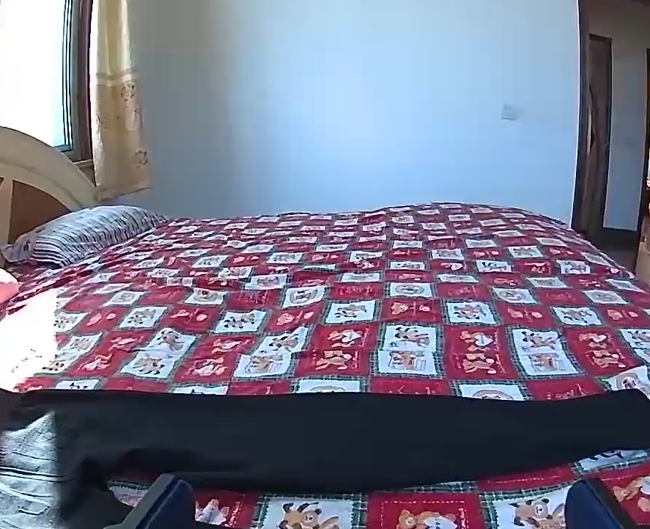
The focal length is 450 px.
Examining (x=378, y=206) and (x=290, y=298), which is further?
(x=378, y=206)

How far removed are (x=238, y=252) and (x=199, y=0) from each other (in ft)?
6.478

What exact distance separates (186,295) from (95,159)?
1.421m

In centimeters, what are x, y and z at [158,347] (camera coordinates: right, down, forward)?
(-26.2, 12.0, 66.2)

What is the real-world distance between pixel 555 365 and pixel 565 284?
0.352 meters

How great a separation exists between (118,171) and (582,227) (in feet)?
12.384

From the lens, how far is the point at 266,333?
0.702 meters

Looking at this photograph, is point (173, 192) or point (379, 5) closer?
point (379, 5)

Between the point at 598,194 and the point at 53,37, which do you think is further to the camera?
the point at 598,194

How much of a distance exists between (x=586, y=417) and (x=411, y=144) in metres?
2.199

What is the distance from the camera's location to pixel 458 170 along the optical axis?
2.435 metres

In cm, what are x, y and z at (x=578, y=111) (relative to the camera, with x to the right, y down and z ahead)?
(142.7, -96.6, 223.5)

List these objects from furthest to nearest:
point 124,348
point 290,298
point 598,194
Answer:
point 598,194
point 290,298
point 124,348

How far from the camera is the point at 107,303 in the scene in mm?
860

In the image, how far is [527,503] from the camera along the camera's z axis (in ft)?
1.001

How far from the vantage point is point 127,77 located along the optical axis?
1900mm

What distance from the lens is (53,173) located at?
1594 mm

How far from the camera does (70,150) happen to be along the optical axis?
1896 millimetres

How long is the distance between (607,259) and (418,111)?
1607 mm

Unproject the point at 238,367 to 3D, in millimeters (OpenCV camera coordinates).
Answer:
(-120, 138, 597)

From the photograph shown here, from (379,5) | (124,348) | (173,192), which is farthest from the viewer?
(173,192)

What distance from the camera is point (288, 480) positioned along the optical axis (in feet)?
1.180

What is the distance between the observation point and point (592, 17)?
3.268m
